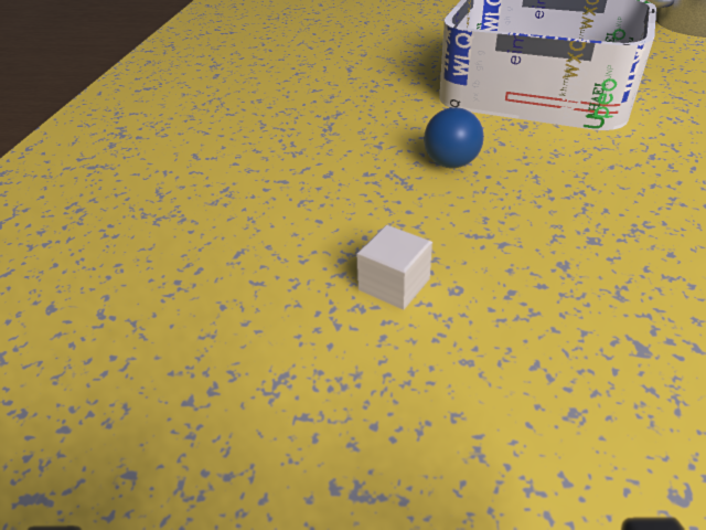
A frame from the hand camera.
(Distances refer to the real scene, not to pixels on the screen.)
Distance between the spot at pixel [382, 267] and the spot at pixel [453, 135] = 0.105 m
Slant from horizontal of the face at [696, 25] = 90°
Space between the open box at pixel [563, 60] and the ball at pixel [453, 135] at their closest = 0.051 m
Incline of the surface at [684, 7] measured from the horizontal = 90°
